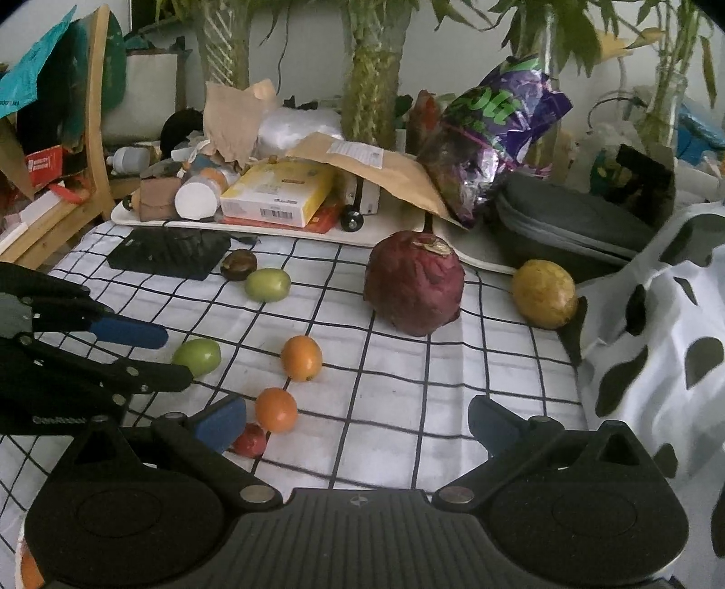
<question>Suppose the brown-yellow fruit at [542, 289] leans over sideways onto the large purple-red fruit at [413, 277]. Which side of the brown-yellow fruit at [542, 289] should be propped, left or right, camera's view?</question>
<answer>left</answer>
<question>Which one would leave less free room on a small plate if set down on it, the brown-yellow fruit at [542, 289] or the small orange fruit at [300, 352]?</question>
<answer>the brown-yellow fruit</answer>
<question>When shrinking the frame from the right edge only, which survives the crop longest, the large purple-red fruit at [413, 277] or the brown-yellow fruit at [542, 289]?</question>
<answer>the large purple-red fruit</answer>
